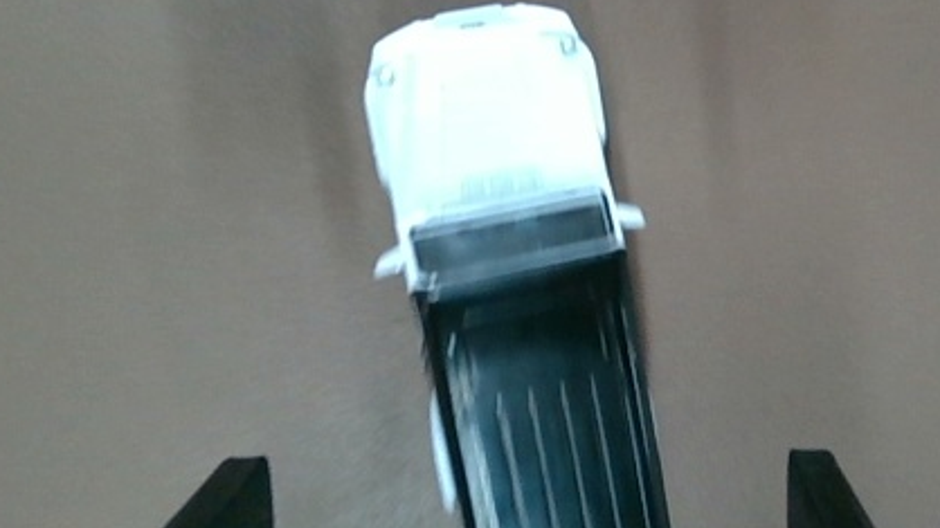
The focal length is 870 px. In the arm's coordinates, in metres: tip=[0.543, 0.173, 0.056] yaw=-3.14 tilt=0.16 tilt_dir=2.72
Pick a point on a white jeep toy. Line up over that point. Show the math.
White jeep toy: pixel (516, 333)
Going straight down, the gripper lands at: (533, 466)
Gap right in the image ≈ -0.002 m
Gap up in the image ≈ 0.026 m
Image right, in the arm's axes = (cos(yaw), sin(yaw)) = (cos(-3.14), sin(-3.14)) = (-1.000, -0.002)
Image up, in the arm's axes = (-sin(yaw), cos(yaw)) = (0.002, -1.000)
Move = gap right × image right + gap up × image up = -0.002 × (-1.000, -0.002) + 0.026 × (0.002, -1.000) = (0.002, -0.026) m
Goal = tip + move = (0.543, 0.173) + (0.002, -0.026) = (0.545, 0.147) m
Distance to move = √(0.002² + (-0.026)²) = 0.026 m
Lined up already (within 0.02 m)? 0.026 ≥ 0.02, so no
